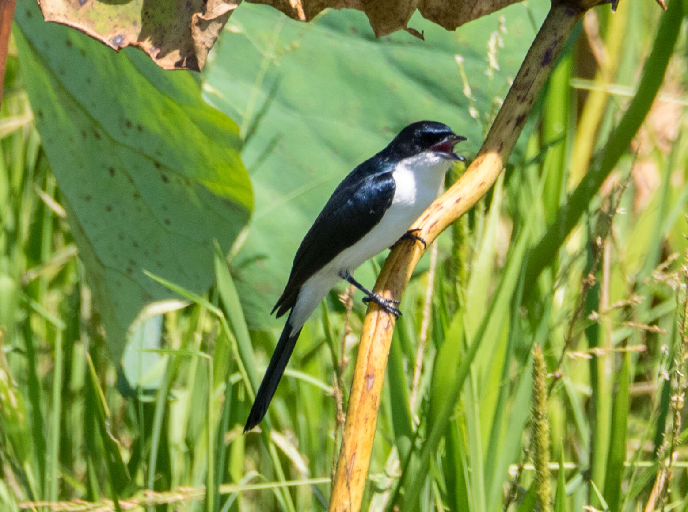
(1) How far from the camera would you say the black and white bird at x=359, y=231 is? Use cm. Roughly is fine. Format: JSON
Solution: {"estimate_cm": 51}
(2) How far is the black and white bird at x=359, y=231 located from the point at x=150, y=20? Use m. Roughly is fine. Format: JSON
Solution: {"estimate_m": 0.18}
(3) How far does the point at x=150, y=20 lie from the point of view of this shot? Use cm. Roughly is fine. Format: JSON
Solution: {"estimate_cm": 36}
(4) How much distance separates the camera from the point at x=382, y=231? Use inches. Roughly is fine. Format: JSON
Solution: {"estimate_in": 20}
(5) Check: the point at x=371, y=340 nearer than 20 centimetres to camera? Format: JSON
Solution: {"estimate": false}
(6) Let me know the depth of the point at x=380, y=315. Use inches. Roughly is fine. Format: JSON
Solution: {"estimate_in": 14}
